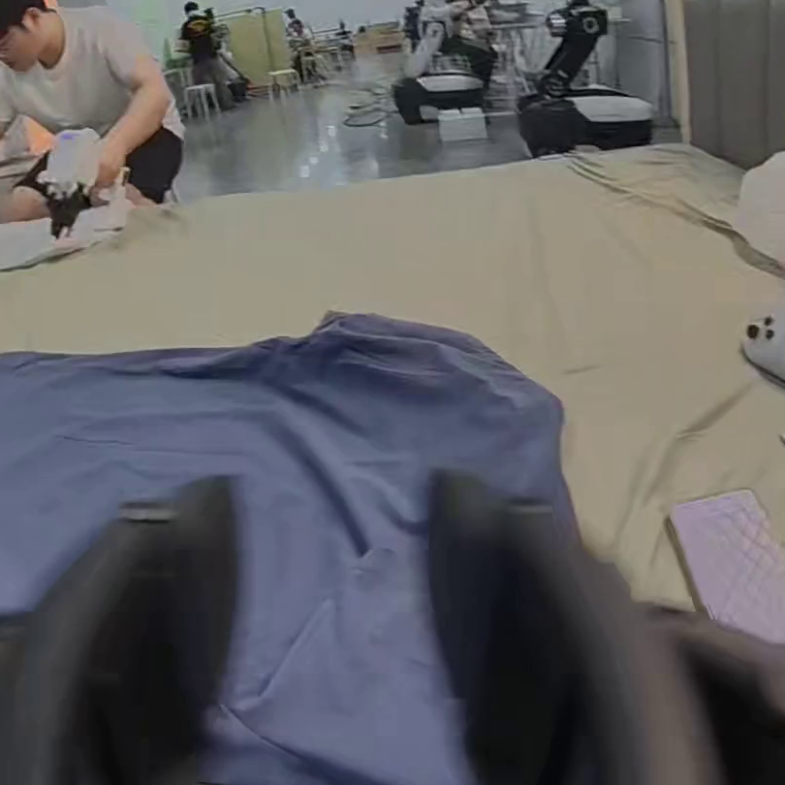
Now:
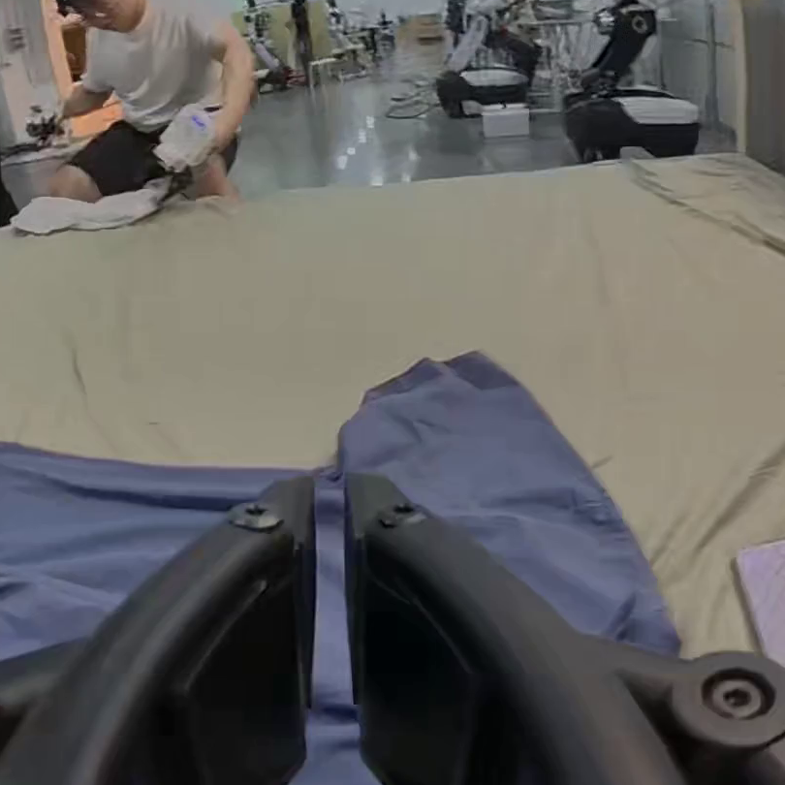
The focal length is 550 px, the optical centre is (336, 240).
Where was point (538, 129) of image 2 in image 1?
[494, 132]
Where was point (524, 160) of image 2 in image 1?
[477, 161]
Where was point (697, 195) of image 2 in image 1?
[639, 182]
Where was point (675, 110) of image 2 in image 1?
[628, 108]
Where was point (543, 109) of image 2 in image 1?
[498, 112]
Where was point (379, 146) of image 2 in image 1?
[340, 154]
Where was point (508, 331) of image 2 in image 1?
[442, 316]
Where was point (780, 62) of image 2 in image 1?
[719, 52]
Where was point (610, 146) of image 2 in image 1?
[563, 145]
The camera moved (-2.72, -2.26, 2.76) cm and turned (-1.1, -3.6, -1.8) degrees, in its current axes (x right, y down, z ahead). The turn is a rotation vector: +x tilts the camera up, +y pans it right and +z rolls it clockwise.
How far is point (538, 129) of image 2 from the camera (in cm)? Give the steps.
Match in image 1: (494, 132)
Lens distortion: too large to triangulate
Depth by eye: about 344.5 cm
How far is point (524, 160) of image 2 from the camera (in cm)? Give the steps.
Match in image 1: (477, 161)
Lens distortion: too large to triangulate
Depth by eye: about 287.5 cm
